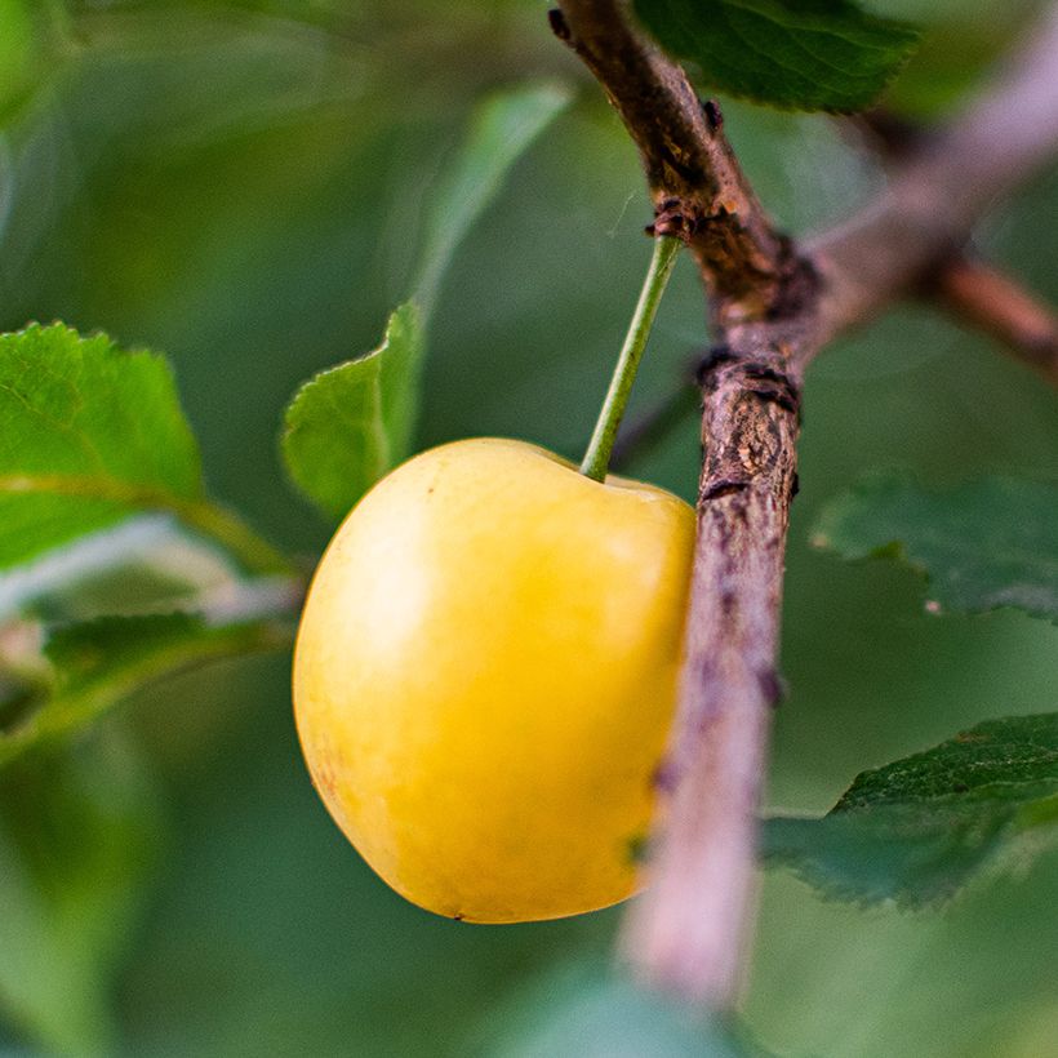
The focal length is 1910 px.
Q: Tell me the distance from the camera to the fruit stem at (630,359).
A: 4.2 inches
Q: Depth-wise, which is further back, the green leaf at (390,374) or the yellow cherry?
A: the green leaf
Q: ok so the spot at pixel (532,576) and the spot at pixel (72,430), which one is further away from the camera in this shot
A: the spot at pixel (72,430)
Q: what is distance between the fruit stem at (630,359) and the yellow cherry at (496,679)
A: 0.8 inches
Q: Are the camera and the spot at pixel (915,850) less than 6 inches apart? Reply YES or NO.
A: YES
